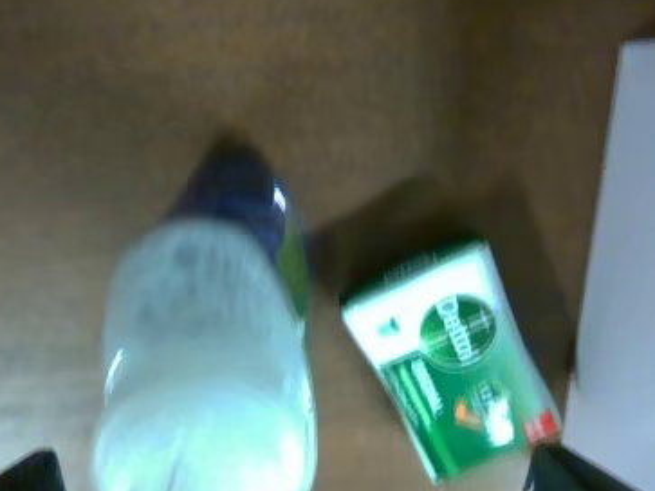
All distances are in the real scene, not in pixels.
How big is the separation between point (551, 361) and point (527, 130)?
96 mm

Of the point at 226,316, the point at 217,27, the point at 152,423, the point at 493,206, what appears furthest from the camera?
the point at 493,206

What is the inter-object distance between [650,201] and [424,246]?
7.7 centimetres

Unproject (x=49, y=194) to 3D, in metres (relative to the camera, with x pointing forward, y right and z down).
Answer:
(0.216, -0.104, -0.019)

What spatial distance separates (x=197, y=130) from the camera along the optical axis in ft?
0.693

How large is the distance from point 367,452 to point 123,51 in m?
0.188

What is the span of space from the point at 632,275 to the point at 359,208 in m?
0.095

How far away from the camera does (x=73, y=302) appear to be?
0.753ft

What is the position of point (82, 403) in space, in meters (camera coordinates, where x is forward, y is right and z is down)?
(0.243, -0.105, 0.068)

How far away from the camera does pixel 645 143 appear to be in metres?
0.191

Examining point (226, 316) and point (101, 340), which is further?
point (101, 340)

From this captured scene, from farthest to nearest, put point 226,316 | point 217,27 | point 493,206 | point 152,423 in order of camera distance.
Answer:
point 493,206, point 217,27, point 226,316, point 152,423

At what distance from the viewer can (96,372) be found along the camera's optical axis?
0.785 ft

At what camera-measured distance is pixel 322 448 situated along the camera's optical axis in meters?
0.254

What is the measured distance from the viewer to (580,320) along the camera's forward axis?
9.30 inches

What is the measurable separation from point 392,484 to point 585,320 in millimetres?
111

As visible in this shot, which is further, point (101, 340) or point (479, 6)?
point (101, 340)

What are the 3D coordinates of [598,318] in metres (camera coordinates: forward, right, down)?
(0.219, 0.100, 0.027)

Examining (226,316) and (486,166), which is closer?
(226,316)

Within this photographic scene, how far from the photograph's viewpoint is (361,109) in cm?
21.1

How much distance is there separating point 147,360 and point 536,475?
7.2cm

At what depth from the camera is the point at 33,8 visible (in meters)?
0.197

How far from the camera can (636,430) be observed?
193 mm
